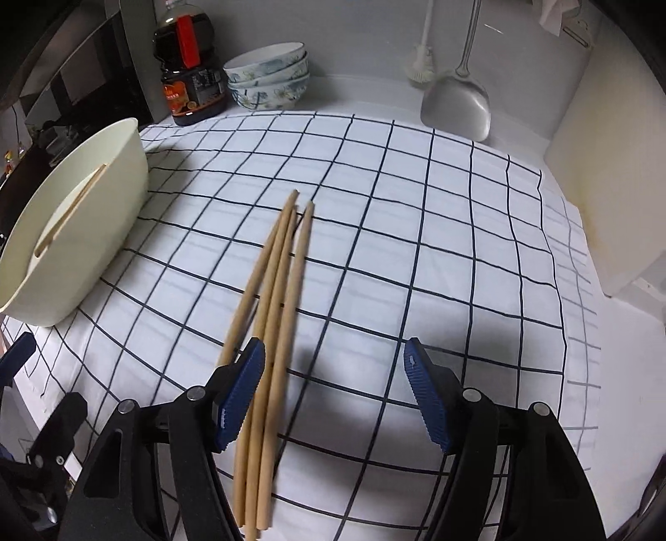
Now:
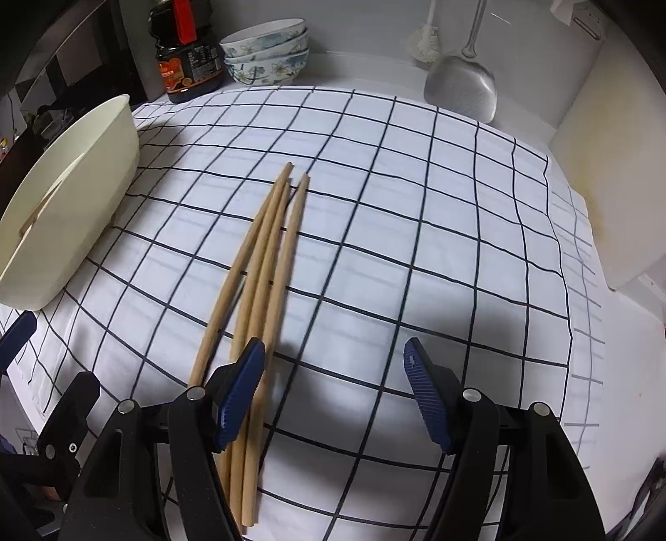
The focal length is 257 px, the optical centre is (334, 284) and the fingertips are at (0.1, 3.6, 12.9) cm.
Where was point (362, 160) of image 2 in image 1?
[363, 186]
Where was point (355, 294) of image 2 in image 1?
[360, 314]
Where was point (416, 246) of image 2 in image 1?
[414, 268]
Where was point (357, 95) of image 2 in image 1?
[357, 120]
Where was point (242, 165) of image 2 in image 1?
[250, 191]
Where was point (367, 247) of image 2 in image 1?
[369, 271]
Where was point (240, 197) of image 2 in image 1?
[250, 224]
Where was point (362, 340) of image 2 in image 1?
[367, 356]
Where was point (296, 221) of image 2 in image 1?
[303, 247]
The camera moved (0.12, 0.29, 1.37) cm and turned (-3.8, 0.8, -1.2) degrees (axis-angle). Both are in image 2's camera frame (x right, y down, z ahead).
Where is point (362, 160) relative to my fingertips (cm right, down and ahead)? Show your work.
Match in image 1: (363, 186)
Lens distortion: small
With the camera's turn undone = (363, 186) rotated by (3.8, -0.8, 1.2) degrees = (362, 167)
Shift in y = 167 - 160 = 7 px, too small to triangulate
Estimated depth ≈ 19.8 cm
Right of the camera ≈ 2.4 cm
Down from the camera ≈ -10.4 cm
From the fingertips = (right, down, depth) - fingertips = (2.4, -10.4, 19.8) - (0.1, 3.6, 12.9) = (2.3, -14.0, 6.9) cm
Between the fingers? no
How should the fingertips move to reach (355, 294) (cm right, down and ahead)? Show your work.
Match in image 1: (360, 314)
Lens distortion: small
With the camera's turn undone = (360, 314) rotated by (3.8, -0.8, 1.2) degrees = (356, 297)
Shift in y = 297 - 294 = 3 px, too small to triangulate
Estimated depth ≈ 14.9 cm
Right of the camera = (x - centre x) · depth / focal length = (355 - 334) · 14.9 / 257 = 1.2 cm
Down from the camera = (y - centre y) · depth / focal length = (294 - 284) · 14.9 / 257 = 0.6 cm
From the fingertips = (right, down, depth) - fingertips = (1.2, 0.6, 14.9) - (0.1, 3.6, 12.9) = (1.1, -3.0, 2.0) cm
Between the fingers? no
